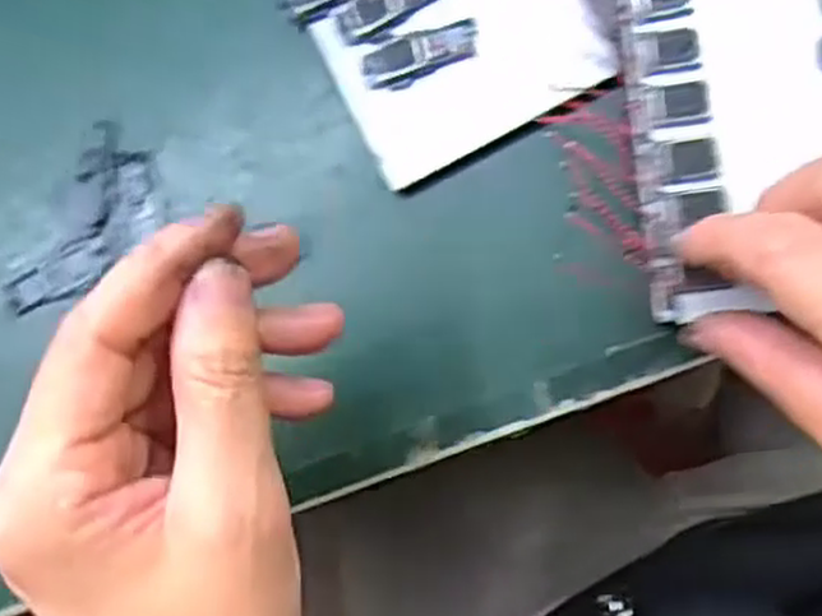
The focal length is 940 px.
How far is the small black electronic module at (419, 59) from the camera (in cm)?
30.1
